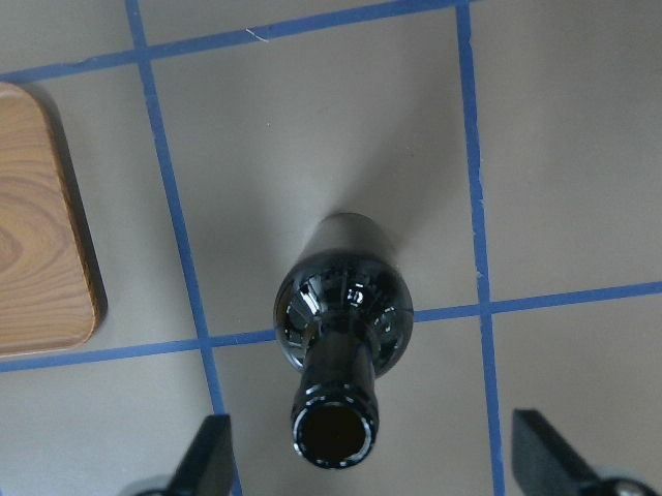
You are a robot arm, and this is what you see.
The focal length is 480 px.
<question>Moving forward 0.03 m along where it's aimed, does the hand stay short of the bottle?
[a] Yes
[b] No</question>
<answer>[a]</answer>
<question>Could you tell me how far to the left or right the bottle is from the fingers?</question>
<answer>Left: 0.007 m.</answer>
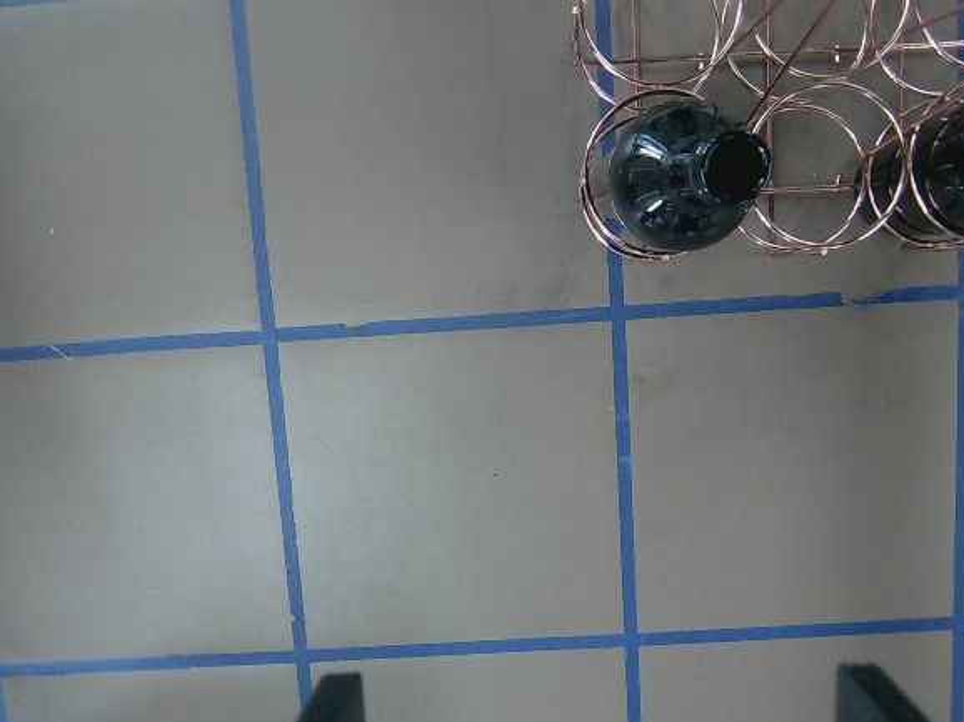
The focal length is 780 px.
<question>Moving forward 0.06 m along where it's aimed, does the hand stay short of the bottle located at [697, 159]?
[a] Yes
[b] No</question>
<answer>[a]</answer>
<question>Could you tell me how far to the left or right the bottle located at [697, 159] is from the fingers?
[a] left: 0.046 m
[b] right: 0.046 m</question>
<answer>[b]</answer>
